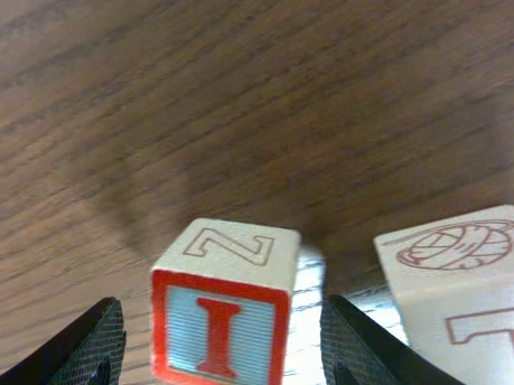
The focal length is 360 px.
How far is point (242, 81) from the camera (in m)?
0.090
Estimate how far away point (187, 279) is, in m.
0.075
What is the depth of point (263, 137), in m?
0.093
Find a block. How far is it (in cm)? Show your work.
Position in the image: (224, 271)
Opposite edges: (152, 297), (288, 315)
Apparent size = sqrt((288 - 152)**2 + (315 - 297)**2) = 137 px
Real size ~ 2.9 cm
Depth = focal length * real size / apparent size = 360 * 2.9 / 137 = 7.6 cm
